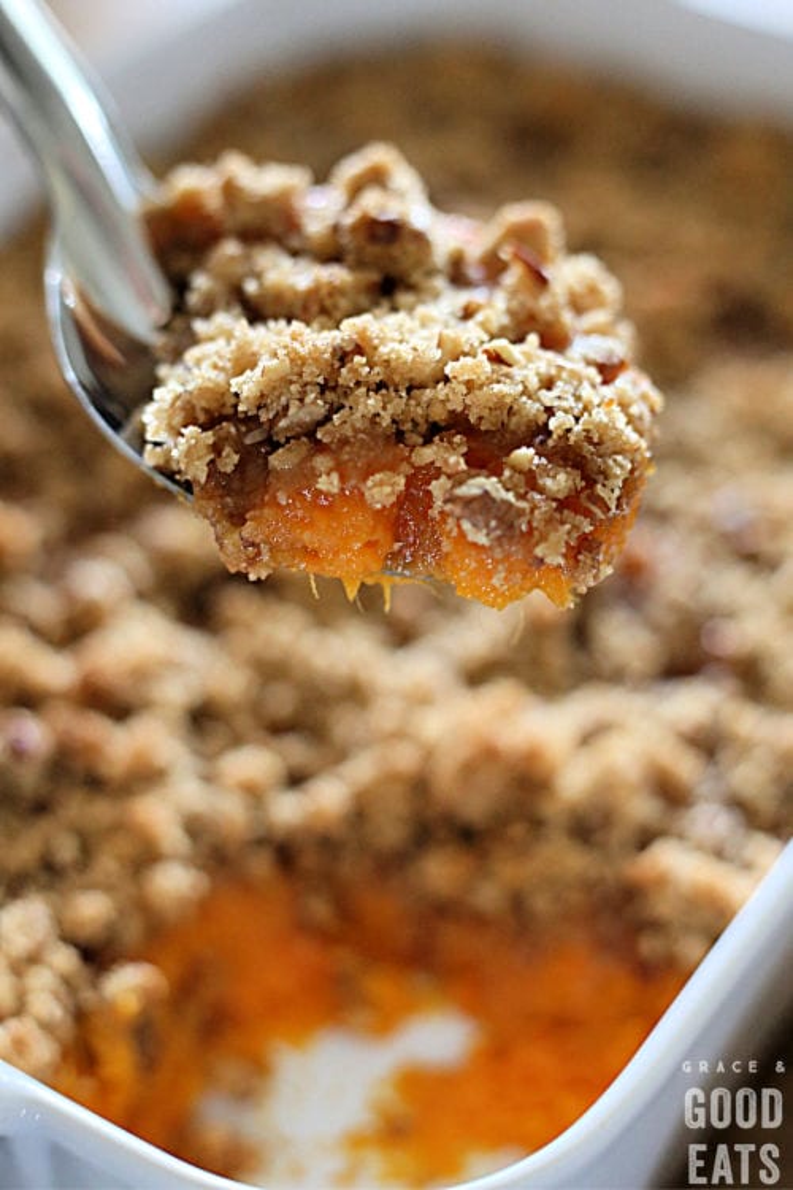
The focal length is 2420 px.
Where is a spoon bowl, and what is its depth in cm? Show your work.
Pixel: (102, 368)
Edges: (48, 254), (184, 499)
Span in pixels = sqrt((184 - 48)^2 + (499 - 254)^2) = 280 px
Real span ≈ 3.7 cm
Distance = focal length * real span / span in pixels = 2420 * 3.7 / 280 = 32.0 cm
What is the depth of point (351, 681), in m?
0.356
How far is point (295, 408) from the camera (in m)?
0.290
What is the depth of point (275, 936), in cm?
35.1
